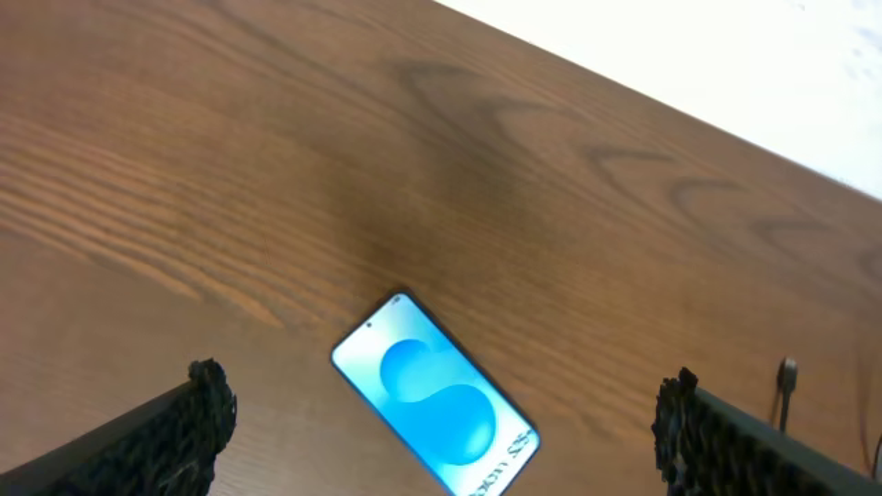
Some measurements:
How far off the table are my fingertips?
9.5 in

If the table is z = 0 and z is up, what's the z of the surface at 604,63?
0.7 in

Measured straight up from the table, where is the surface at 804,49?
4.5 in

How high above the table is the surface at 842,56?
4.9 in

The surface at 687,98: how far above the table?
1.0 in

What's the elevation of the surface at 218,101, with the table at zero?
0.0 in

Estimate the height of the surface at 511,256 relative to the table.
0.0 in

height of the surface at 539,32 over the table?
0.7 in

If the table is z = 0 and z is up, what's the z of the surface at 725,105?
1.4 in

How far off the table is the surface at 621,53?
1.4 in

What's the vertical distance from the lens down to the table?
13.4 in

